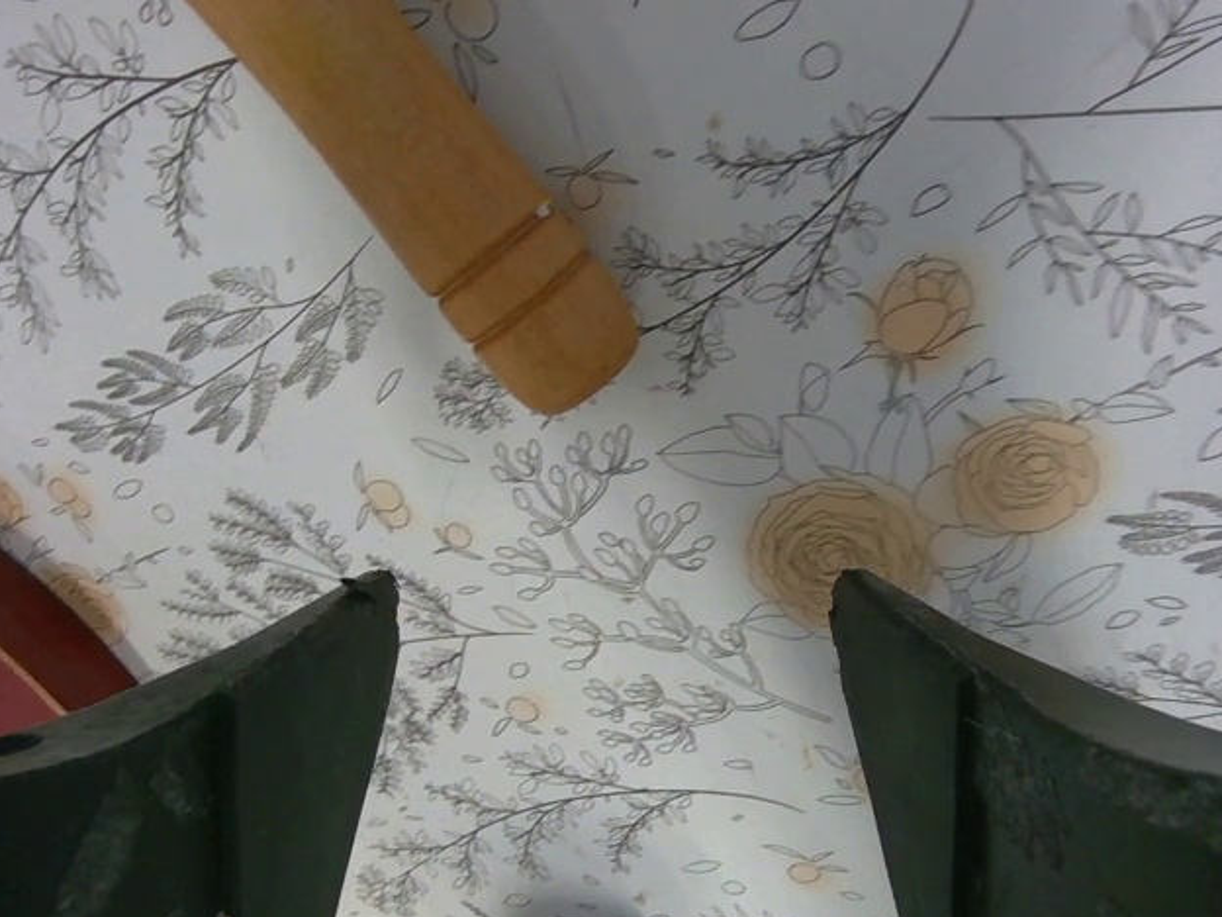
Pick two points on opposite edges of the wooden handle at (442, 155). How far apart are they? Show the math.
Actual size ≈ 2.6 cm
Endpoints: (368, 216), (487, 120)
Size in the image = sqrt((487 - 368)^2 + (216 - 120)^2) = 153 px
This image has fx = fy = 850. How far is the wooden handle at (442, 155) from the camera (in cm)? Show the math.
Depth = focal length * actual size / size in the image = 850 * 2.6 / 153 = 14.4 cm
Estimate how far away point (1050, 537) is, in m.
0.17
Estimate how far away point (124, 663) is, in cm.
26.0
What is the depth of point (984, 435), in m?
0.17
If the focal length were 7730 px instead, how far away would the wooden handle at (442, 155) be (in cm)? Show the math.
Depth = focal length * actual size / size in the image = 7730 * 2.6 / 153 = 131.4 cm
